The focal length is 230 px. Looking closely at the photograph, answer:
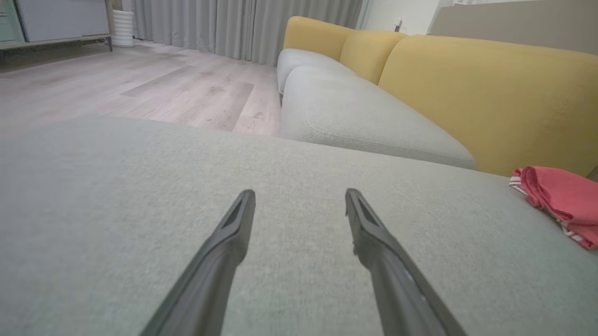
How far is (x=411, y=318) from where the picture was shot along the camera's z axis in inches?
2.20

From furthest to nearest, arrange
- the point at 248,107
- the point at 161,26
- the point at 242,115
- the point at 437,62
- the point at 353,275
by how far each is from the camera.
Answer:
the point at 161,26 → the point at 248,107 → the point at 242,115 → the point at 437,62 → the point at 353,275

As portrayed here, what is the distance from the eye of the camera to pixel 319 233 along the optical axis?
0.213 meters

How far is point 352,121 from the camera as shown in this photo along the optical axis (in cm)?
63.0

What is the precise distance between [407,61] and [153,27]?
3479mm

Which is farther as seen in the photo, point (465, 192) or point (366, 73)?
point (366, 73)

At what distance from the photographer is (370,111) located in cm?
71.6

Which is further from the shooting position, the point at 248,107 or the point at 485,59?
the point at 248,107

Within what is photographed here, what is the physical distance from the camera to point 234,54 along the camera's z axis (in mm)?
3272

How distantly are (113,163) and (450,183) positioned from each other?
1.523 ft

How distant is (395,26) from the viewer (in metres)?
2.055

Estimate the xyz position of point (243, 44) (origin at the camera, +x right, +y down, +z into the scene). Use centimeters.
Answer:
(-78.9, -191.7, 321.5)

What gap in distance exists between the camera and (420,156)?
2.033 ft

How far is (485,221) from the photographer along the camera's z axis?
0.920 ft

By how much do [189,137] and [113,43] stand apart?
3.080 m

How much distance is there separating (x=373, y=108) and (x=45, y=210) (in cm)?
77.1

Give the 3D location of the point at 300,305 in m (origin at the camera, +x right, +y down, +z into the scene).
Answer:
(0.001, 0.089, 0.157)

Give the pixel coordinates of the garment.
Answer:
(560,195)
